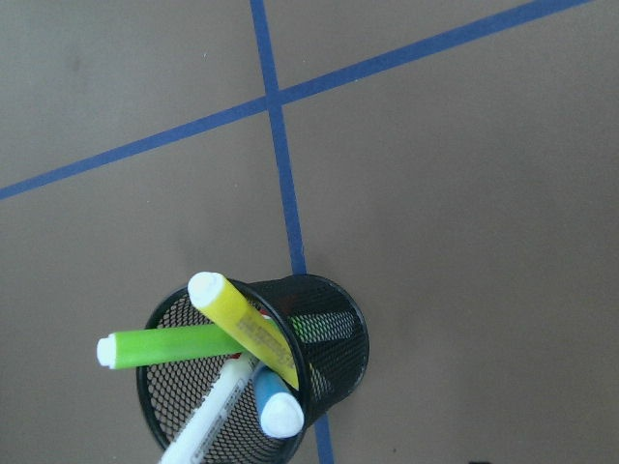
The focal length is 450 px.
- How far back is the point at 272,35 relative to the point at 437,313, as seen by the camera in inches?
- 1.9 inches
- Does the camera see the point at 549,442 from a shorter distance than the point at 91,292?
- Yep
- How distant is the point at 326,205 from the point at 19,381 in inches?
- 12.9 inches
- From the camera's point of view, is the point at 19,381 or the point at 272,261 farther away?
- The point at 19,381
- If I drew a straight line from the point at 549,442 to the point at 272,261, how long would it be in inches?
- 7.2 inches
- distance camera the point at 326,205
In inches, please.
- 11.0 inches
